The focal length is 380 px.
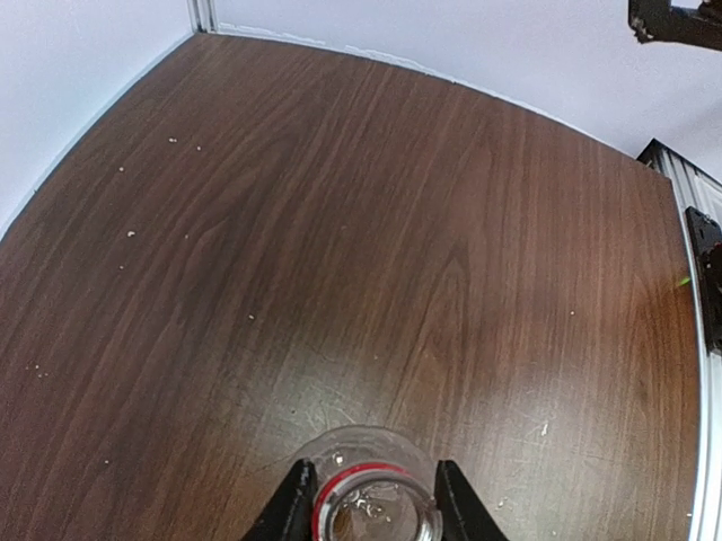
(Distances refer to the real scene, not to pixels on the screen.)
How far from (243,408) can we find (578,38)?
1.692 feet

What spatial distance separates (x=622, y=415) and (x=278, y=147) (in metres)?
0.380

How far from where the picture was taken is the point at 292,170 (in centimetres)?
32.0

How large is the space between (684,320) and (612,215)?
13.5 cm

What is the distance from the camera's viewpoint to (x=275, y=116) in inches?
13.81

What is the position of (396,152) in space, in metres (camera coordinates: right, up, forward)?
(0.024, 0.122, 0.342)

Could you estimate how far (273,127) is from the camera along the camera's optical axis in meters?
0.343

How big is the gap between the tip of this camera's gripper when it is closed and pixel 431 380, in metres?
0.161

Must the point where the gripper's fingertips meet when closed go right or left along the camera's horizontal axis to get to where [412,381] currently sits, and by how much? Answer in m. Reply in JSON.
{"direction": "right", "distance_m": 0.027}

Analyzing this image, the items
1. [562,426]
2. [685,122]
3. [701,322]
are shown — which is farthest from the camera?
[685,122]

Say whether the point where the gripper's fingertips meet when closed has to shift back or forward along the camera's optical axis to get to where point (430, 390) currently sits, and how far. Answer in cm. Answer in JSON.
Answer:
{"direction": "forward", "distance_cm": 15.2}

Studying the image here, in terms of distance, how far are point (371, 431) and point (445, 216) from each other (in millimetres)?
183

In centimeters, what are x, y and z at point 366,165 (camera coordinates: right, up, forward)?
(-0.4, 10.5, 33.0)

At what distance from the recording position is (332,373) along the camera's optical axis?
0.244 m

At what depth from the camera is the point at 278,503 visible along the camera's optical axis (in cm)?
7.0

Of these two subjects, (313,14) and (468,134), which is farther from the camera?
(313,14)

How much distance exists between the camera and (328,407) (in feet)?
0.766

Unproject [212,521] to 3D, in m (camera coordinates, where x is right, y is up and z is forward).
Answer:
(-0.098, -0.149, 0.190)

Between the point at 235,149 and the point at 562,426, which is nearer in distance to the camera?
the point at 562,426

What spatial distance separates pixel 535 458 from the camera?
0.228m

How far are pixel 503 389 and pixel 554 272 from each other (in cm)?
11.7

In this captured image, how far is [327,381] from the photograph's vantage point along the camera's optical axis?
0.791 ft

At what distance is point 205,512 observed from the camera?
19.2 cm

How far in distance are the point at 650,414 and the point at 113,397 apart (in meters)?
0.418

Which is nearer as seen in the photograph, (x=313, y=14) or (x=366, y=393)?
(x=366, y=393)

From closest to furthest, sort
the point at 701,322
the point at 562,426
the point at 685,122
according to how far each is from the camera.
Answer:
the point at 562,426 < the point at 701,322 < the point at 685,122

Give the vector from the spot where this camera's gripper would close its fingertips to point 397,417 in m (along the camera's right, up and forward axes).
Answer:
(0.016, -0.035, 0.142)
